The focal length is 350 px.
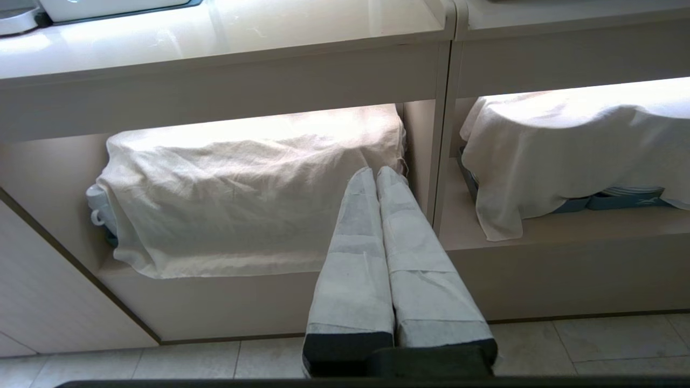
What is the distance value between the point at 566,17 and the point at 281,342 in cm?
107.8

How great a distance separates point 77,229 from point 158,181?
22.1 cm

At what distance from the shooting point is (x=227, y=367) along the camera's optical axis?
1.079 meters

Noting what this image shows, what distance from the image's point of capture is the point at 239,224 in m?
0.847

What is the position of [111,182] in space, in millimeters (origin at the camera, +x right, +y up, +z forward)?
(-556, 36, 828)

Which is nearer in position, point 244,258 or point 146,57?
point 146,57

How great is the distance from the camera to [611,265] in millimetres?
878

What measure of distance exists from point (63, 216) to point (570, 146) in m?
1.128

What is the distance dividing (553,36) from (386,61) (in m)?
0.230

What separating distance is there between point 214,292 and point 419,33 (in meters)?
0.794

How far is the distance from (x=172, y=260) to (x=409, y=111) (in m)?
0.680

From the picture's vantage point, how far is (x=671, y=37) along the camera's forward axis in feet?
1.599

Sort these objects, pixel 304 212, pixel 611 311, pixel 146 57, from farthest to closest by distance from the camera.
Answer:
pixel 611 311, pixel 304 212, pixel 146 57

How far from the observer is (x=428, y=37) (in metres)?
0.483

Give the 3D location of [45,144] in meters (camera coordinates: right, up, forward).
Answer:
(-0.645, 0.115, 0.748)

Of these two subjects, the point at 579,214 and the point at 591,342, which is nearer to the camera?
the point at 579,214

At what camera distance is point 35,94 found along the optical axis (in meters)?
0.527

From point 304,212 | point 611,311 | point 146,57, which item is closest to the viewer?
point 146,57

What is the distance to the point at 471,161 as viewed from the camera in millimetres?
861

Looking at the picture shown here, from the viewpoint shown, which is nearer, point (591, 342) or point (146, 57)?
point (146, 57)

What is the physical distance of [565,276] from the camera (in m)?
0.907

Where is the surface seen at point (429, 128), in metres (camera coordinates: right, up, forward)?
(0.148, 0.124, 0.626)

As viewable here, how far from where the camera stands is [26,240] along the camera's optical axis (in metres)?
0.757
